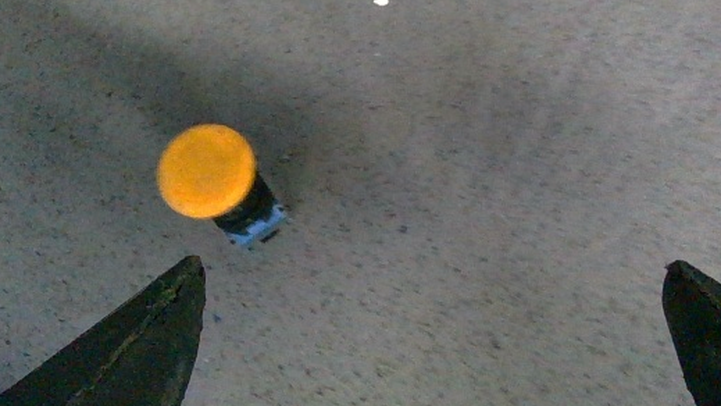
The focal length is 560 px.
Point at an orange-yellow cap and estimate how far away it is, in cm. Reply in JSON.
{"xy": [209, 164], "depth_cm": 21.2}
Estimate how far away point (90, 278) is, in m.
0.272
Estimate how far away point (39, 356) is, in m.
0.261
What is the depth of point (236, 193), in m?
0.209
